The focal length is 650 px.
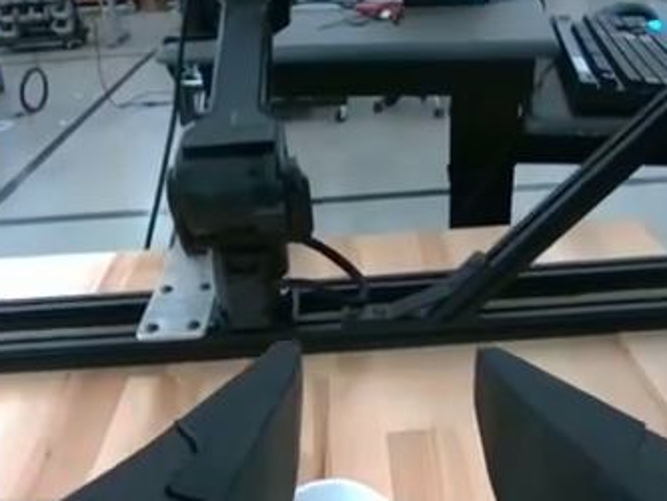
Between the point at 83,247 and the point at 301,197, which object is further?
the point at 83,247

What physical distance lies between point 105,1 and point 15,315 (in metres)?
4.846

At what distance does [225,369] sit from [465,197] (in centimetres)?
42.8

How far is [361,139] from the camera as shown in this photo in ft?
10.951

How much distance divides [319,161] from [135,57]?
2494mm

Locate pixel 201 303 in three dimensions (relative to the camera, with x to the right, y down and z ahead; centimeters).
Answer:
(-9.9, 4.0, 48.6)

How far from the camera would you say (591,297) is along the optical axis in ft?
1.582

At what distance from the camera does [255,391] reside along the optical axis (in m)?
0.086

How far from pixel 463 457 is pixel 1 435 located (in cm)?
28.9

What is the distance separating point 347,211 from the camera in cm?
259.5

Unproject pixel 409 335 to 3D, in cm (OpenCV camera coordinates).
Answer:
(5.4, 6.1, 46.2)

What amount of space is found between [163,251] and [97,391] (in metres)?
0.199

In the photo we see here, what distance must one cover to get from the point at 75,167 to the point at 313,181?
4.086ft

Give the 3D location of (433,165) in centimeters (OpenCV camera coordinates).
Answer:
(45.6, -38.7, 296.6)

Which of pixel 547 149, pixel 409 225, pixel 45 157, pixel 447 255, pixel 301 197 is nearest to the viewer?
pixel 301 197

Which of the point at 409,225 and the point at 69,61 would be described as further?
the point at 69,61

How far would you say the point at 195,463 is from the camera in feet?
0.216

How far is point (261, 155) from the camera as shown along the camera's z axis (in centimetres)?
40.4

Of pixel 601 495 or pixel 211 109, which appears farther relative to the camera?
pixel 211 109

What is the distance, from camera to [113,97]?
13.855 feet

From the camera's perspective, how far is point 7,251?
2.469 meters

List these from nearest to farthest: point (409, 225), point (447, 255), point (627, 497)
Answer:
point (627, 497)
point (447, 255)
point (409, 225)

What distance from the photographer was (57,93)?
14.257ft
